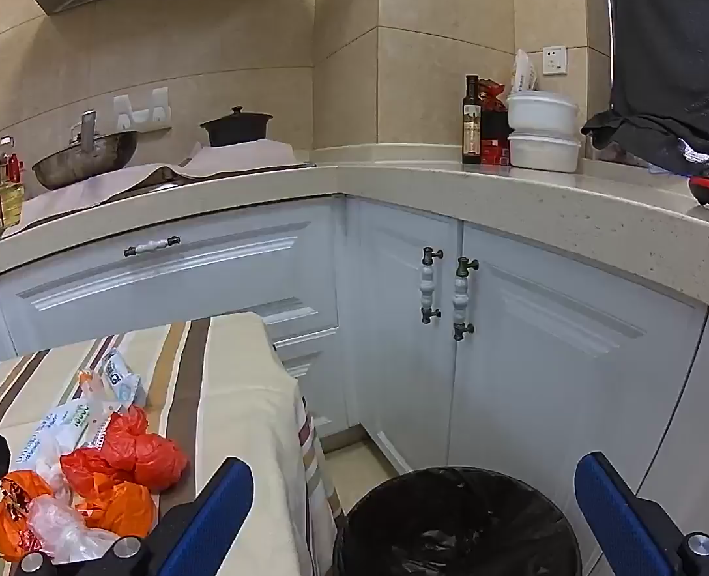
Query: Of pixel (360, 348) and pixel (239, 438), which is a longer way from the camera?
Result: Pixel (360, 348).
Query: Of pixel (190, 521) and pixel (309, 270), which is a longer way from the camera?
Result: Pixel (309, 270).
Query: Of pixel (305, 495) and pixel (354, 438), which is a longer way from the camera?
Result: Pixel (354, 438).
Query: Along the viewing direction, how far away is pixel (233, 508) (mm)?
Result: About 91 mm.
